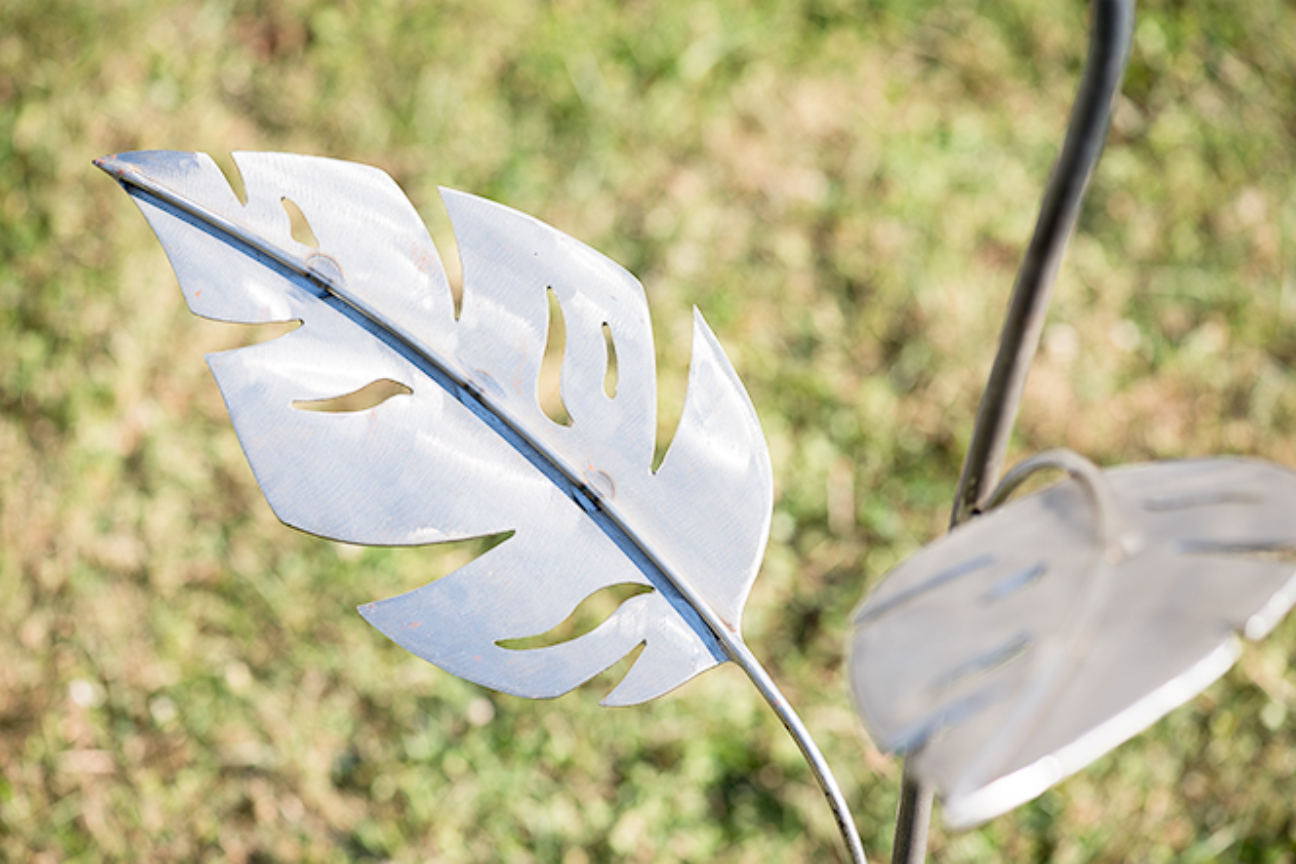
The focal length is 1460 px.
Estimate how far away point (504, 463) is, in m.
0.556
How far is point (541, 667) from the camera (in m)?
0.551
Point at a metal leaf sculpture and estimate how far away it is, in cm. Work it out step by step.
Position in the image: (471, 416)
Edges: (137, 153), (734, 627)
Size in pixels = √((734 − 137)² + (627 − 153)²) = 762 px
Actual size ≈ 29.0 cm
Distance = focal length × actual size / size in pixels = 1460 × 29.0 / 762 = 55.6 cm
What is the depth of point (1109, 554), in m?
0.449
